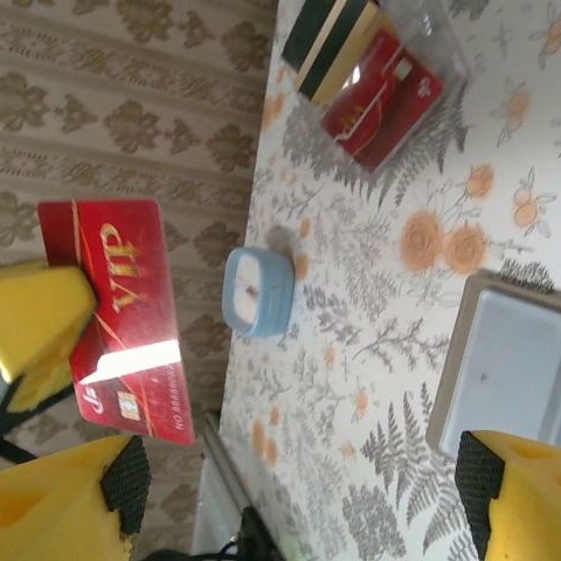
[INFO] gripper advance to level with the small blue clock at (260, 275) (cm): 34.6
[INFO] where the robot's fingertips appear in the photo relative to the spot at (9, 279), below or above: below
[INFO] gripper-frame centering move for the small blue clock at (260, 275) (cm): left by 3.6; down by 11.7
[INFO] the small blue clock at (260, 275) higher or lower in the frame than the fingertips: higher
